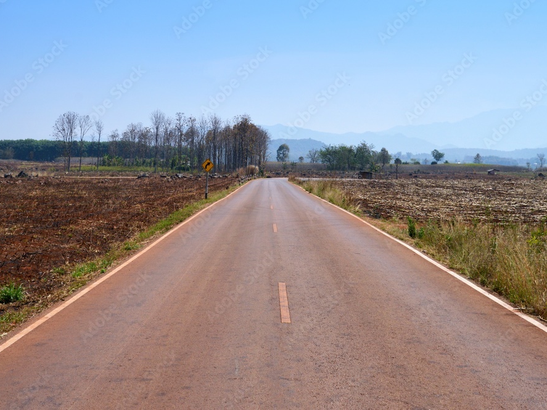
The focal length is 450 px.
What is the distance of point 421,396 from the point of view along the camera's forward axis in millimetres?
4493

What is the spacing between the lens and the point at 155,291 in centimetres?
824

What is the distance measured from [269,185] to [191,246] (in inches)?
1796

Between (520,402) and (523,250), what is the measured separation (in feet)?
22.9

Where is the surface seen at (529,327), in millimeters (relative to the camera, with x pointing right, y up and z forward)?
(3784, -1806, 6704)

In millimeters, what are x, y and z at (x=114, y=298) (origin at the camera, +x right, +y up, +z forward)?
(-2750, -1611, 7815)

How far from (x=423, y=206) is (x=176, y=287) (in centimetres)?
2566

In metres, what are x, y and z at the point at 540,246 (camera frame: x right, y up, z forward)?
(7.32, -1.13, 12.43)

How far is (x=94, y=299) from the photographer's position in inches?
305

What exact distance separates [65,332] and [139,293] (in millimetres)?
2003

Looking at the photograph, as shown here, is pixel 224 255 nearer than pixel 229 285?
No

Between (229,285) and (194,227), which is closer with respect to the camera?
(229,285)

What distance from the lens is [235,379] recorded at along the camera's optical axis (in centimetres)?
477

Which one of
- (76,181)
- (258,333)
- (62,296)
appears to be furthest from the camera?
(76,181)

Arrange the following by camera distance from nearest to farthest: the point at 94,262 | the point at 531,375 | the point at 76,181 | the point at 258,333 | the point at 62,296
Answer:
the point at 531,375
the point at 258,333
the point at 62,296
the point at 94,262
the point at 76,181

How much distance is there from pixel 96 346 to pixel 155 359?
915mm

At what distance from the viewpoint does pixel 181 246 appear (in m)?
13.1

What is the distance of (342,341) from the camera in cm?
588

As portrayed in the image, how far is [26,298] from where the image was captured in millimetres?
8094

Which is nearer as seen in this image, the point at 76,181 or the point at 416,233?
the point at 416,233

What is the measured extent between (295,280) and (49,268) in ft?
19.2

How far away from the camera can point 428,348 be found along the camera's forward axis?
226 inches

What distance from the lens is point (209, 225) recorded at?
58.8 feet
